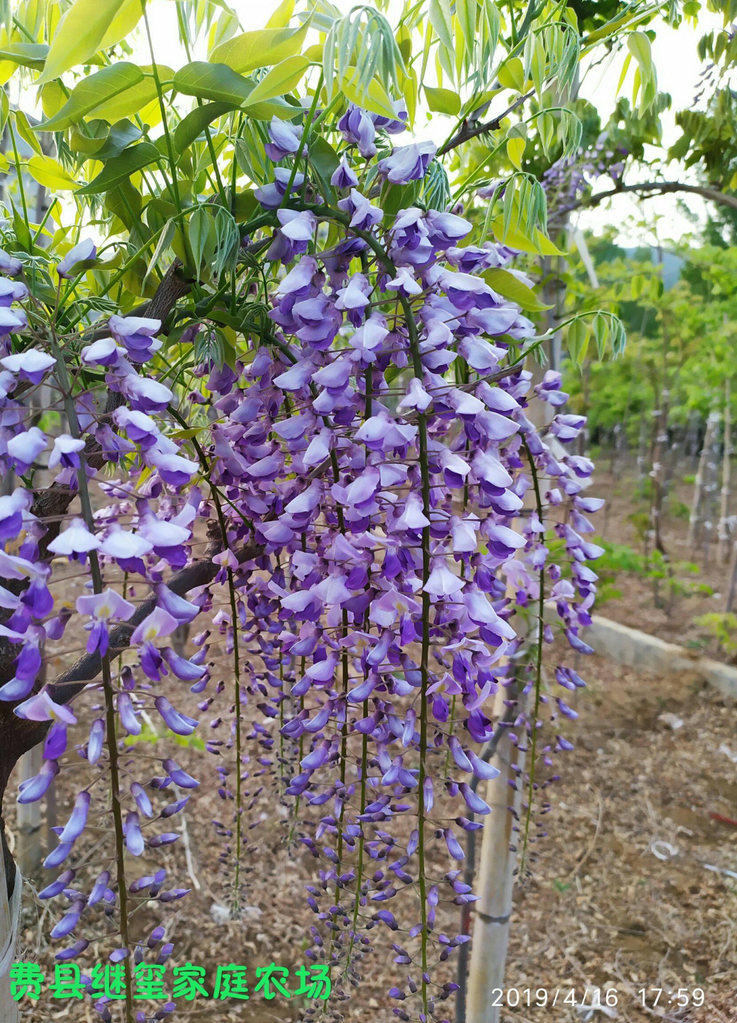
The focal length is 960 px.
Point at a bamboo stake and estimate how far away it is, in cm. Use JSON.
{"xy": [700, 479], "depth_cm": 400.2}
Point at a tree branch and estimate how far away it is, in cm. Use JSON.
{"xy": [481, 126], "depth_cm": 82.4}
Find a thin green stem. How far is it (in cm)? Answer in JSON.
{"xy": [538, 661], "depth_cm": 93.9}
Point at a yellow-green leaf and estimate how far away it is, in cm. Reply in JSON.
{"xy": [94, 94], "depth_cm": 61.3}
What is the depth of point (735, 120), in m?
1.266
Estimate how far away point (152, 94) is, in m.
0.627
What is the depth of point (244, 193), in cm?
69.1
